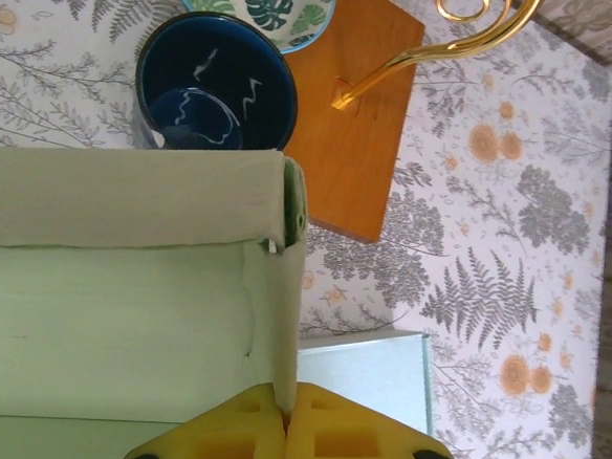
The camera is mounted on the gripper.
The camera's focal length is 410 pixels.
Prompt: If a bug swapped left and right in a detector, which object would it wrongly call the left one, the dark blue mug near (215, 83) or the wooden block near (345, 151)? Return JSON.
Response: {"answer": "the wooden block"}

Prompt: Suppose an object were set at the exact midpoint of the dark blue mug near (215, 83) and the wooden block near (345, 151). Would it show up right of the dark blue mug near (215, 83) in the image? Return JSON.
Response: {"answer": "yes"}

